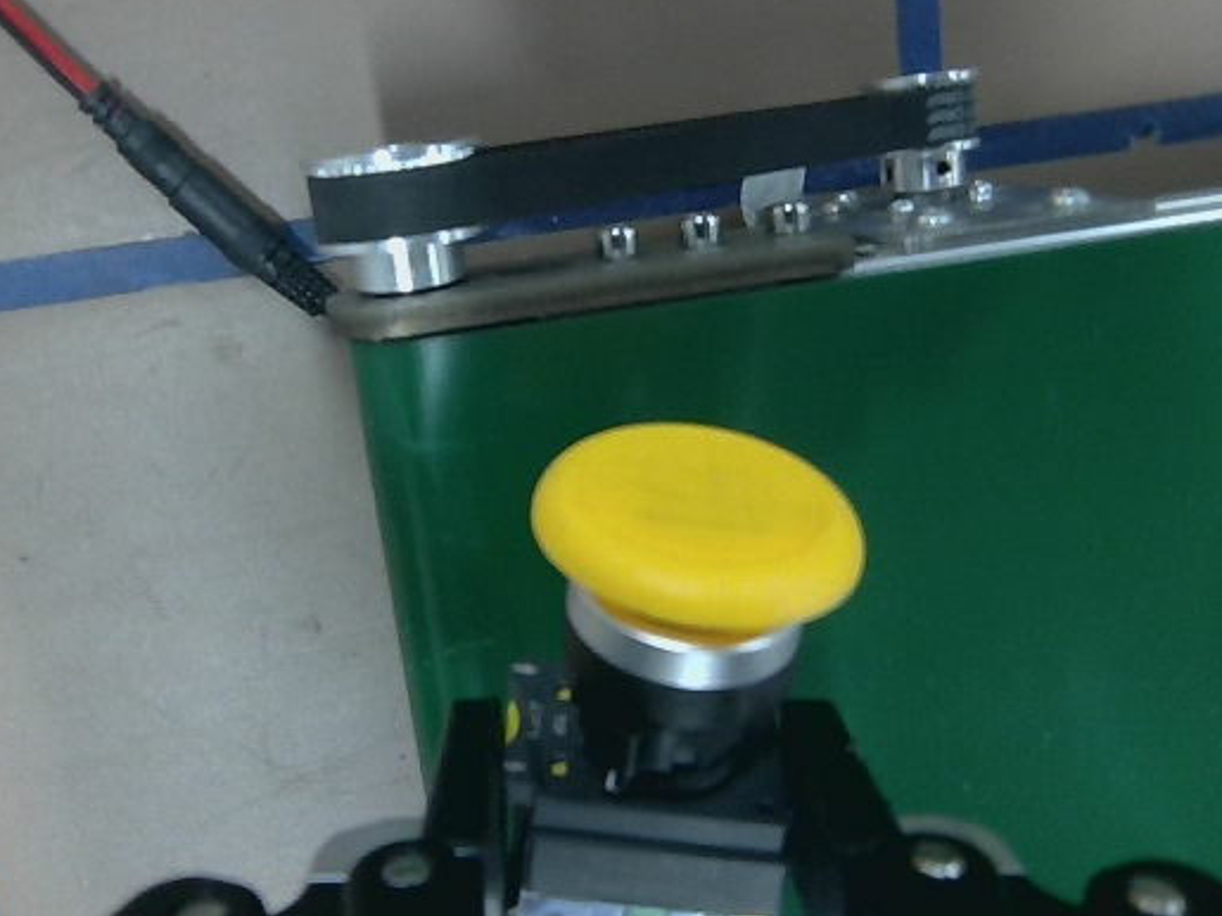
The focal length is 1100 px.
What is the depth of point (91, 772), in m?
0.25
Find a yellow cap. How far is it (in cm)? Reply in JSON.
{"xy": [705, 535], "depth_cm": 12.7}
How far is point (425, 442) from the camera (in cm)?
16.9
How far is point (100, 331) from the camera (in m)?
0.23
